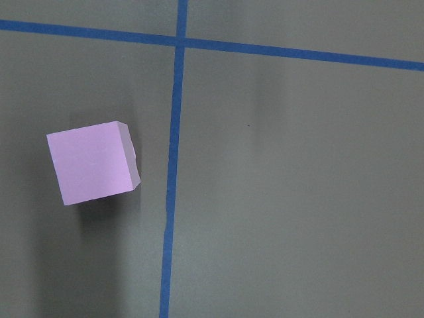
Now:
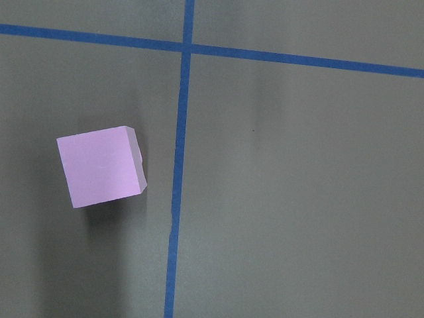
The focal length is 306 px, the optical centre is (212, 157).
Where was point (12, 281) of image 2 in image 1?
[6, 279]
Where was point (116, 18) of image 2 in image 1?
[108, 11]
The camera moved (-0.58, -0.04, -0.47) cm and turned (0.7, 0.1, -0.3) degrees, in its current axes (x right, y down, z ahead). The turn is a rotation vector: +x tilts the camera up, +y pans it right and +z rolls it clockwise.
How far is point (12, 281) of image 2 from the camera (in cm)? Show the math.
In image 1: (6, 279)
Lens distortion: small
Corrected for the turn = (6, 279) rotated by (-0.7, -0.1, 0.3) degrees = (4, 282)
Shift in x = 4 - 12 = -8 px, too small to triangulate
Depth by eye ≈ 31.4 cm
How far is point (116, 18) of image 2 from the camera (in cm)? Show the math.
In image 1: (108, 11)
Lens distortion: small
Corrected for the turn = (108, 11) rotated by (-0.7, -0.1, 0.3) degrees = (109, 15)
Shift in x = 109 - 116 = -7 px, too small to triangulate
Depth by eye ≈ 31.4 cm
